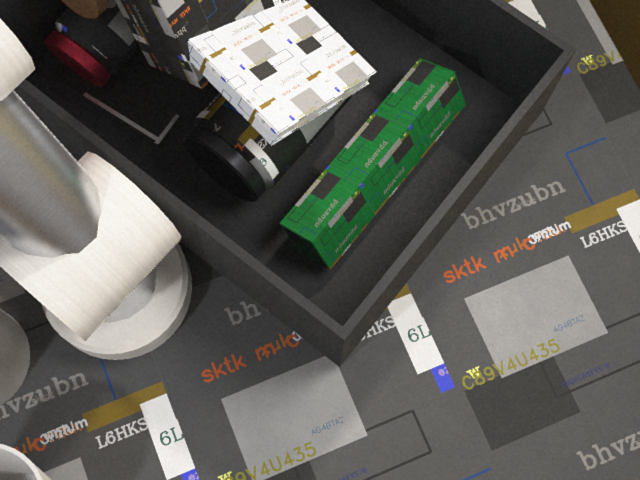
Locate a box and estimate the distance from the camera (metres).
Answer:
(374, 163), 0.786 metres

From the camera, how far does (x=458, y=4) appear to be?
0.799m

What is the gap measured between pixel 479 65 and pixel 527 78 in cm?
5.4

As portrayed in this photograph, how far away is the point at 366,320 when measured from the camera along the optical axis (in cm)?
72.7

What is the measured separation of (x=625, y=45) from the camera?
1.057 m

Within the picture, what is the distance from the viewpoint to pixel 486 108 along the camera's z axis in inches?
33.97

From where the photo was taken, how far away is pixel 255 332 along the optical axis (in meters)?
0.803

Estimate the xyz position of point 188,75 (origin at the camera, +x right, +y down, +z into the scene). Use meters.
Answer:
(-0.103, -0.129, 0.738)

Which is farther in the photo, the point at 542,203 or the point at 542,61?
the point at 542,203

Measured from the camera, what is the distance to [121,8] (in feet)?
2.389

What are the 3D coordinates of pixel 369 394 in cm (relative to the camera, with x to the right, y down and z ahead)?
(4.1, 12.9, 78.9)

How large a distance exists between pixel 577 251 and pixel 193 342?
0.343 meters

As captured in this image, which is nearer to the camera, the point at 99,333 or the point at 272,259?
the point at 99,333

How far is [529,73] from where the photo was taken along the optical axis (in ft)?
2.662

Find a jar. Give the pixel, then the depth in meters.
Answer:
(93, 43), 0.808 meters

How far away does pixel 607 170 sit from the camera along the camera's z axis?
849 mm

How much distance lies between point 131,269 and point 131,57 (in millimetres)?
287

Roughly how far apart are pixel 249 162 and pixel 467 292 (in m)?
0.220
